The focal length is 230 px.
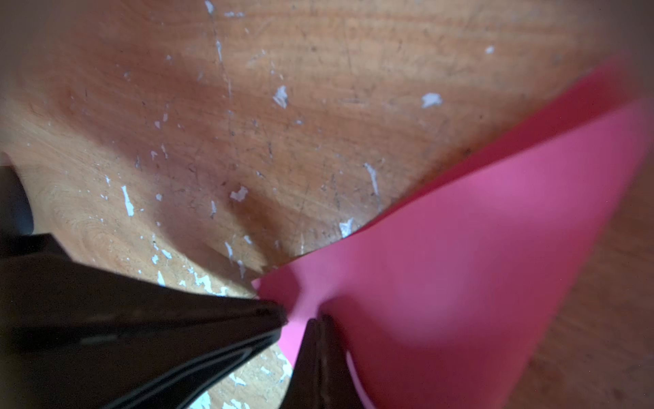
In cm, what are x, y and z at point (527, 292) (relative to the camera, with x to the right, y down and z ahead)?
(5.6, 2.3, 6.2)

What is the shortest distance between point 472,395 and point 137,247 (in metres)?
0.192

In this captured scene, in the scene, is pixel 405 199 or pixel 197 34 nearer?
pixel 405 199

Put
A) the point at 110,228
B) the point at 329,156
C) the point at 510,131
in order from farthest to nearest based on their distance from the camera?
the point at 110,228 → the point at 329,156 → the point at 510,131

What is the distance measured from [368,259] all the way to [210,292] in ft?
0.313

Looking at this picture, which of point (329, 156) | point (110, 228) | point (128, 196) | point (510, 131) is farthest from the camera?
point (110, 228)

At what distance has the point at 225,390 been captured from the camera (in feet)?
0.462

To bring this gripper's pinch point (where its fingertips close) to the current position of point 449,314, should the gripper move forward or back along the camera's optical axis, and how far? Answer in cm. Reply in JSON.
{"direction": "back", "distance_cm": 2.4}

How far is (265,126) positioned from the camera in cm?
8.9

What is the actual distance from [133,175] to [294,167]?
0.114m

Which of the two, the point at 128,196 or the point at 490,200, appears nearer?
the point at 490,200

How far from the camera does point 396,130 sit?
6.9 cm

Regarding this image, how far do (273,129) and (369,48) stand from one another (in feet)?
0.137

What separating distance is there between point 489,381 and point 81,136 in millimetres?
252

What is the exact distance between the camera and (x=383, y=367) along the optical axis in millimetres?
85

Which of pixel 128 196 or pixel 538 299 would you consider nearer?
pixel 538 299

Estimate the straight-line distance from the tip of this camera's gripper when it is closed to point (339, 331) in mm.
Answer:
8

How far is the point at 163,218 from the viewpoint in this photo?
5.19 inches

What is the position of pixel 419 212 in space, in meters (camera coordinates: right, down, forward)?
(0.030, 0.003, 0.069)

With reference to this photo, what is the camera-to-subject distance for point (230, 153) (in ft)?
0.328

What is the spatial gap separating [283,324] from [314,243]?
3.5cm

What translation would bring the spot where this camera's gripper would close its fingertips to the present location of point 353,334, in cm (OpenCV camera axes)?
(1.2, -0.3, -0.7)

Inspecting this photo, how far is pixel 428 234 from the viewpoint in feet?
0.228

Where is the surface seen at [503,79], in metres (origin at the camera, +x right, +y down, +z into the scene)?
(0.045, -0.028, 0.056)

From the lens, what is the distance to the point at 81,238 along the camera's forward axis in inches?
7.65

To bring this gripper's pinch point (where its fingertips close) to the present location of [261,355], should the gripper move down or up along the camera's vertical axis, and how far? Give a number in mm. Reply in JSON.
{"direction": "down", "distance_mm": 24}

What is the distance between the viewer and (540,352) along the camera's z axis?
6.4cm
